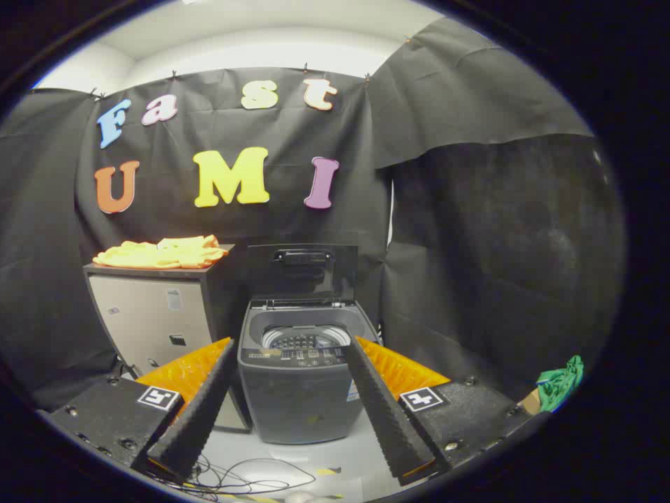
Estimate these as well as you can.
Ranking the cabinet at (158, 317) and point (336, 116) by depth, the farther comes out as point (336, 116).
From where the picture was taken, point (210, 156) is about 0.892 m away.
The camera is separated from point (276, 212) by 1.045 m.
The range from the camera to point (329, 222) is 1.122 m.
The distance of point (329, 222) from point (248, 215) is about 0.405 m.
In this image, the depth of point (358, 134) is roughly 1.072 m.
